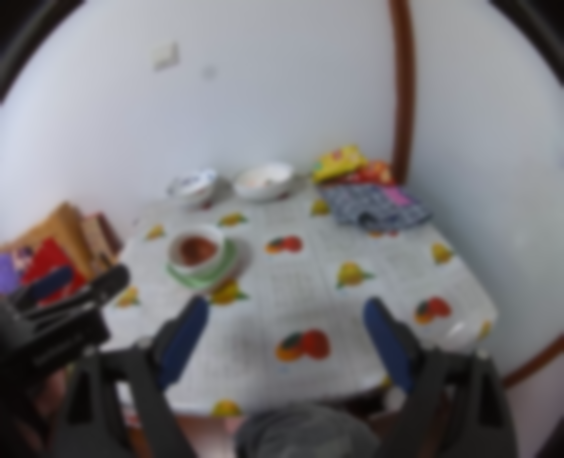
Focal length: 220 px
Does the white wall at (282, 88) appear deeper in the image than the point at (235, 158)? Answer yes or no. no
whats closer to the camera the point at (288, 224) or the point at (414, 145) point at (288, 224)
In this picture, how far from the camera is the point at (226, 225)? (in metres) 0.560
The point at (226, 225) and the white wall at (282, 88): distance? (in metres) 0.470
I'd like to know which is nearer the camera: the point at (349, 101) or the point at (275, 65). point at (275, 65)
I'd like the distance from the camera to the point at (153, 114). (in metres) 0.540
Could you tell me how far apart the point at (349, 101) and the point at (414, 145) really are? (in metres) 0.292
